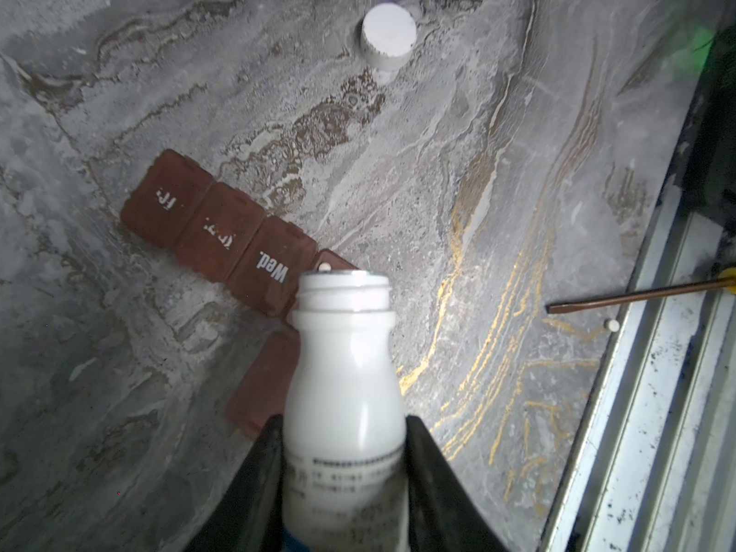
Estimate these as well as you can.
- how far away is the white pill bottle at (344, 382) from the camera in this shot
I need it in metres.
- About 0.076 m
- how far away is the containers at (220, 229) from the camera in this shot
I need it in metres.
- About 0.137 m
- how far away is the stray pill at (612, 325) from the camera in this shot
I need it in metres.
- About 0.183 m
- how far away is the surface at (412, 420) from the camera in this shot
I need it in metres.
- About 0.088 m
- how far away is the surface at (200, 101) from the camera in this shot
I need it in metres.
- About 0.162 m
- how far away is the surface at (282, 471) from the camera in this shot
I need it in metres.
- About 0.081 m
